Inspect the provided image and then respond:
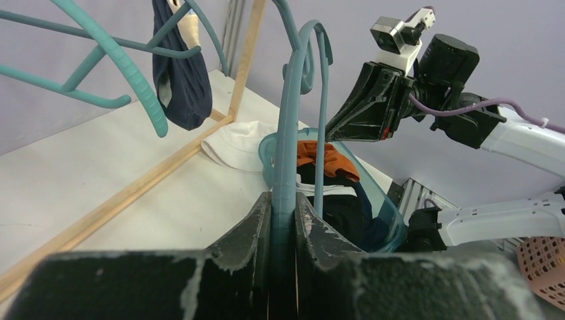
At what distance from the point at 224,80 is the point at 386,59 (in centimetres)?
69.7

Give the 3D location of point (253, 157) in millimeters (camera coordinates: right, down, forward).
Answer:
(-86, -11, 741)

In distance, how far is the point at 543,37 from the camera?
1.986 feet

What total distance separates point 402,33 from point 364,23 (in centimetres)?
44.7

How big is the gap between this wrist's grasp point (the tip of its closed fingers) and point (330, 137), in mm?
261

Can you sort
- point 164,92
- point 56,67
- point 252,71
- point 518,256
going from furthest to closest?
point 252,71 → point 518,256 → point 56,67 → point 164,92

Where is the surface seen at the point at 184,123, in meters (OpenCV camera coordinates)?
(-0.121, -0.045, 0.339)

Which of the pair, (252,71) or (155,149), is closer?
(155,149)

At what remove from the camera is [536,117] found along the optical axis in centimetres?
67.7

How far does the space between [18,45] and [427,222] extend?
81.5 cm

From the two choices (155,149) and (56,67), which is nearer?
(56,67)

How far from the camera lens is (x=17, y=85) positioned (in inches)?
20.44

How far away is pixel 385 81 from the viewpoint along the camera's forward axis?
1.244ft

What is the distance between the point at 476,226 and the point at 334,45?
58.3 cm

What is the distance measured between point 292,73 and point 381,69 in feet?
0.891

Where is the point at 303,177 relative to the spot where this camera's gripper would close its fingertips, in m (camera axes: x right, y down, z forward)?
(0.039, 0.019, 0.512)

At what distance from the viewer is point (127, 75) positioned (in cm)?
18.2

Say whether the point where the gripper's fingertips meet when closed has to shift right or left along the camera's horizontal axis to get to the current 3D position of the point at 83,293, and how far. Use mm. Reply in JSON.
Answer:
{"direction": "left", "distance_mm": 20}

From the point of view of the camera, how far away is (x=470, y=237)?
0.540 meters

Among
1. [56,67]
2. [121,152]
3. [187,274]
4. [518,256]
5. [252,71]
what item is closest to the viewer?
[187,274]

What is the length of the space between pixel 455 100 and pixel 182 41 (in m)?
0.368

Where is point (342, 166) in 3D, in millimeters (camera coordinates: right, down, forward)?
(124, 11, 641)

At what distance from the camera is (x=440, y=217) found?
0.578 m

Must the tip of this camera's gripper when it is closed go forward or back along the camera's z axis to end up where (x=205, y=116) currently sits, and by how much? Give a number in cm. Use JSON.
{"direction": "forward", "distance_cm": 18.6}

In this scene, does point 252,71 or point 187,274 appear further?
point 252,71

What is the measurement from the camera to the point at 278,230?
4.42 inches

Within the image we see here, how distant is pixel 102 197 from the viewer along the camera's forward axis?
562 millimetres
